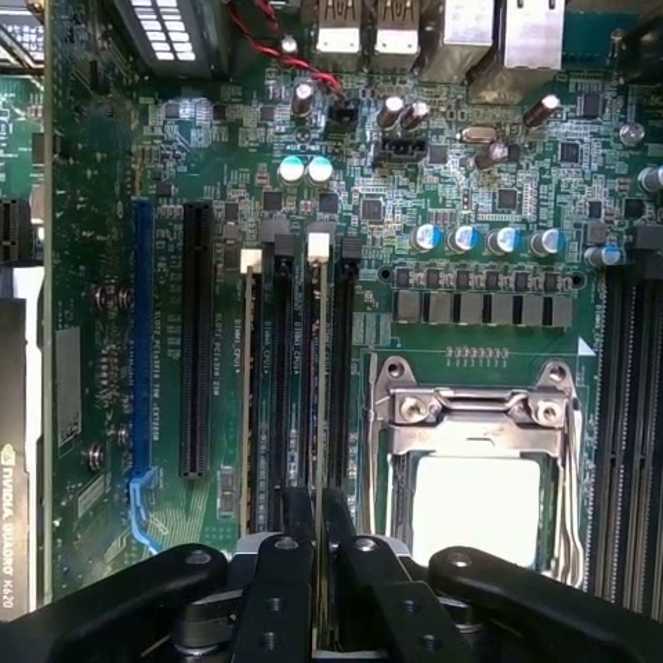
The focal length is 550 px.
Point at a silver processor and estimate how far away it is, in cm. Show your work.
Location: (495, 504)
Opposite edges: (411, 509), (538, 513)
Span in the image = sqrt((538 - 411)^2 + (513 - 509)^2) = 127 px
Actual span ≈ 4.4 cm
Depth = focal length * actual span / span in the image = 550 * 4.4 / 127 = 19.1 cm
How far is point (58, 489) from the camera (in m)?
0.12
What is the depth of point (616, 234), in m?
0.18
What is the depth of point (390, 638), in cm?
7.6
